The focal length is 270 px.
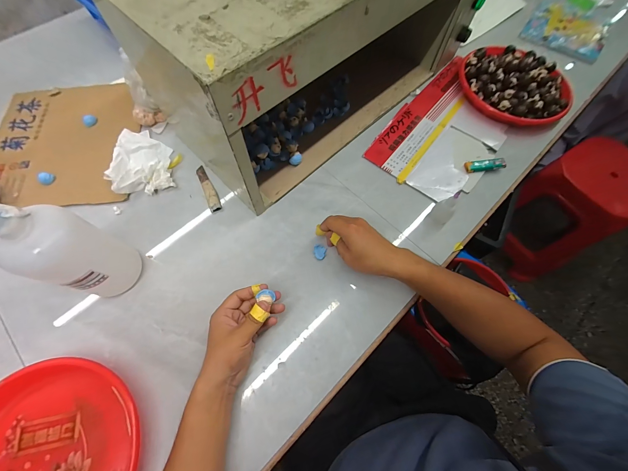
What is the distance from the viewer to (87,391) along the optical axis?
0.38 m

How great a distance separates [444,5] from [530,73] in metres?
0.24

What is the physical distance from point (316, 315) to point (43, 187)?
0.60m

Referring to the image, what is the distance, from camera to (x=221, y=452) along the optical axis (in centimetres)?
35.2

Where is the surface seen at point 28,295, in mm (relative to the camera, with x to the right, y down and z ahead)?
(-491, 103, 459)

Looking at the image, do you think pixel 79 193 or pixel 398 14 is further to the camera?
pixel 79 193

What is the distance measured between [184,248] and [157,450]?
30.0 centimetres

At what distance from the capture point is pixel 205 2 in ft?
1.04

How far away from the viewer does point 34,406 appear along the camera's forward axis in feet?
1.27

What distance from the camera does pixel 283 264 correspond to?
0.48 meters

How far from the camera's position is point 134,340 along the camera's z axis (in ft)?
1.41

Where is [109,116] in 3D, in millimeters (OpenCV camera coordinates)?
(-470, -274, 614)

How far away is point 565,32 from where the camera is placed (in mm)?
710

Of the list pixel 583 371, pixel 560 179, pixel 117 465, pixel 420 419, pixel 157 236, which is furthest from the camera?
pixel 560 179

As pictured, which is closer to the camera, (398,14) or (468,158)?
(398,14)

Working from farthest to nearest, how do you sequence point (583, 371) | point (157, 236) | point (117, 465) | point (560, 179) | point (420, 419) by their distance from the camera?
point (560, 179) → point (157, 236) → point (420, 419) → point (117, 465) → point (583, 371)

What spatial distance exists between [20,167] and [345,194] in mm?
666

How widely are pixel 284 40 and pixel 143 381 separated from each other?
1.655ft

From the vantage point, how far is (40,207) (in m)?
0.33

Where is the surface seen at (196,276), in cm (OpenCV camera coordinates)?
(-20.7, 7.2, 46.9)

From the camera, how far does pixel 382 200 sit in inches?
21.45

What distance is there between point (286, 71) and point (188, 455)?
0.48 meters

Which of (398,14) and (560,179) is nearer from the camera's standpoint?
(398,14)
